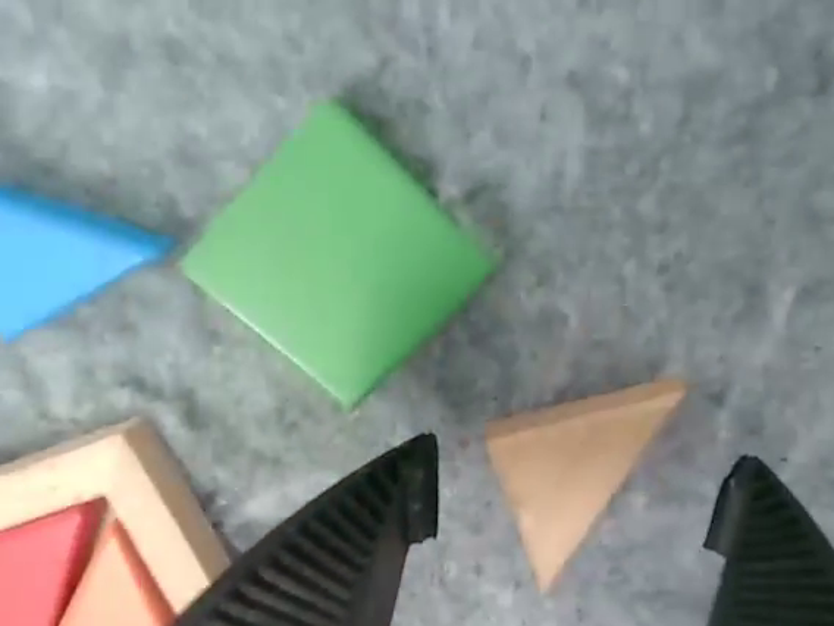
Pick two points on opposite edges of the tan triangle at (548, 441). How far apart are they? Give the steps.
Physical size: about 2.4 cm
Opposite edges: (511, 415), (617, 489)
Size in pixels = sqrt((617 - 511)^2 + (489 - 415)^2) = 129 px
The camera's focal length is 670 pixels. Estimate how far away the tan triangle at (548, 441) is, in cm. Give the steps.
Distance from the camera = focal length * physical size / size in pixels = 670 * 2.4 / 129 = 12.5 cm
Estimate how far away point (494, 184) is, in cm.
11.4
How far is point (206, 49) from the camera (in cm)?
10.9
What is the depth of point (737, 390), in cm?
12.3
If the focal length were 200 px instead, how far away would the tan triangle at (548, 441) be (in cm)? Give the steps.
Distance from the camera = focal length * physical size / size in pixels = 200 * 2.4 / 129 = 3.7 cm
